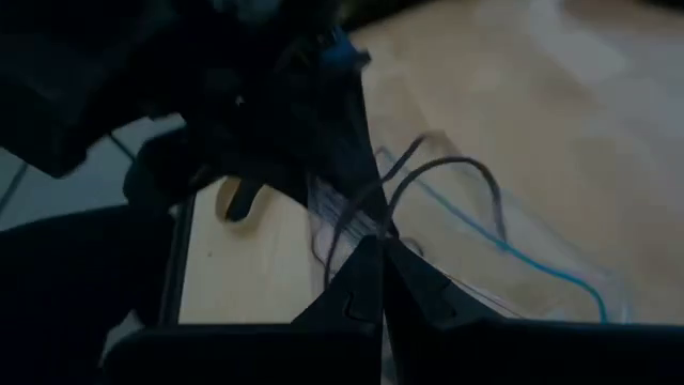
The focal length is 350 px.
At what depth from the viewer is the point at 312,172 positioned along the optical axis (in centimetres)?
13.2

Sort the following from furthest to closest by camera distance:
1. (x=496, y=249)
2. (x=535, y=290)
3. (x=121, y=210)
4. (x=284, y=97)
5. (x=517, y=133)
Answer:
(x=121, y=210) → (x=517, y=133) → (x=496, y=249) → (x=535, y=290) → (x=284, y=97)

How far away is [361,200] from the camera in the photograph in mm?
136

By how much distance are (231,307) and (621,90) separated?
35.5 centimetres

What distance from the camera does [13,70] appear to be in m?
0.074

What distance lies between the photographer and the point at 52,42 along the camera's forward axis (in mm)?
75

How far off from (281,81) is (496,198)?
0.196m

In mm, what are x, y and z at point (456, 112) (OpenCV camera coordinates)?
(101, -75, 316)

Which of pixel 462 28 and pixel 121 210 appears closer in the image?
pixel 462 28

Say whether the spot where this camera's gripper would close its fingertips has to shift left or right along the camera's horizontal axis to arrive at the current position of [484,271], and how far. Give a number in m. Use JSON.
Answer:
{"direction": "right", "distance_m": 0.081}

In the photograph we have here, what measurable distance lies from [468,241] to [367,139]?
138 millimetres

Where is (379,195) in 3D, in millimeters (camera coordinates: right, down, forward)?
(14, 0, 144)

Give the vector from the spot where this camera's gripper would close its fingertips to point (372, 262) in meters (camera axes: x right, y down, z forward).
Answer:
(-0.004, -0.002, -0.025)

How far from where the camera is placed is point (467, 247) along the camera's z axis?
0.241 meters

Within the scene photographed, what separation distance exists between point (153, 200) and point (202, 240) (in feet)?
0.569

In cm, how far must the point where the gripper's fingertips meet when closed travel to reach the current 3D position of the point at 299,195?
4.8

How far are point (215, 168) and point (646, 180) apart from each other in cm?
26.7

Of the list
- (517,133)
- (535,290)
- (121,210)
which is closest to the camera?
(535,290)

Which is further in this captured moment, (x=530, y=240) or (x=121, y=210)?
(x=121, y=210)

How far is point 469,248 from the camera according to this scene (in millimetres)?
240

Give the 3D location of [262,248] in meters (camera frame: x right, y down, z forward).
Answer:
(-0.071, 0.046, 0.297)

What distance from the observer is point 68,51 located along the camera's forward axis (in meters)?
0.077

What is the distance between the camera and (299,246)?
0.286 metres

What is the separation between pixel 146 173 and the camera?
0.514 ft

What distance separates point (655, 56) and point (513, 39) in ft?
0.380

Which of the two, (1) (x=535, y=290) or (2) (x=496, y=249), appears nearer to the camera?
(1) (x=535, y=290)

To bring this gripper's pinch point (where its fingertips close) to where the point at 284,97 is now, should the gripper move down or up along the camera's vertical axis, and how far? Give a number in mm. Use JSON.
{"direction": "up", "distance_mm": 51}
